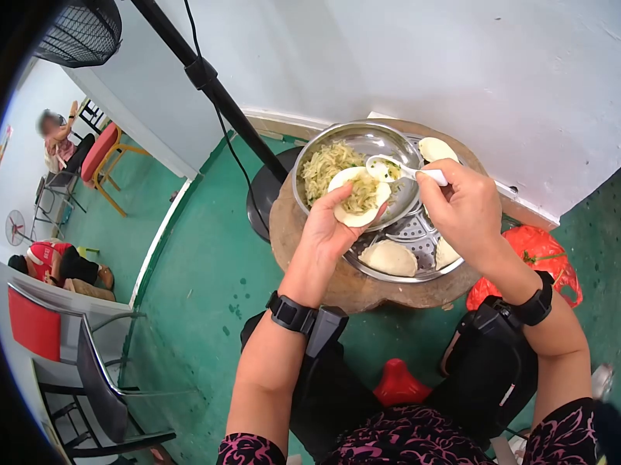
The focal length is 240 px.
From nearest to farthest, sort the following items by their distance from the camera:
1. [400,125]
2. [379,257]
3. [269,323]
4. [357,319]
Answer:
[269,323] < [379,257] < [400,125] < [357,319]

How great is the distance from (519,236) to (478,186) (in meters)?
0.660

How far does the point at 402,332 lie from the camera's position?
0.649 meters

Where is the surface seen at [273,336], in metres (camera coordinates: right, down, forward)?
(-0.050, 0.128, 0.277)

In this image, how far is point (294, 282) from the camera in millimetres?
292

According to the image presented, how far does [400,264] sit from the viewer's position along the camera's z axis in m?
0.347

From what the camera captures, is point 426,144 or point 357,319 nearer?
point 426,144

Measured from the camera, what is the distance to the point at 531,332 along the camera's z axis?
16.8 cm

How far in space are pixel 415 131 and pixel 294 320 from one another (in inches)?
17.14

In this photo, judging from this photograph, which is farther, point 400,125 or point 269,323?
point 400,125

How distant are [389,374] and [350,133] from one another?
62.2 centimetres

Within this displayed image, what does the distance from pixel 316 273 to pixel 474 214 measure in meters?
0.192

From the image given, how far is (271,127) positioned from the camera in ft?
3.140

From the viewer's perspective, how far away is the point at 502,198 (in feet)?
1.816

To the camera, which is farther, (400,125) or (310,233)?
(400,125)

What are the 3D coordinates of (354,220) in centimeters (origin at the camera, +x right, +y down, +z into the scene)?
(5.8, -1.6, 31.2)

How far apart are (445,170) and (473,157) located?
0.301m

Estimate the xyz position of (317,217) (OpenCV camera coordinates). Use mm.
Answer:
(9, -18, 291)

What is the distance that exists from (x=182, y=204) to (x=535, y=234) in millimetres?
1512

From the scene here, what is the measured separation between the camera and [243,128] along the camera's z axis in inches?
20.73

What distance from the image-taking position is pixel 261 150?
2.039 ft

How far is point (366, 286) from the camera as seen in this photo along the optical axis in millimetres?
370

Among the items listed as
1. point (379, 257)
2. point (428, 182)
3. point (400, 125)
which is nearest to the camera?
point (428, 182)
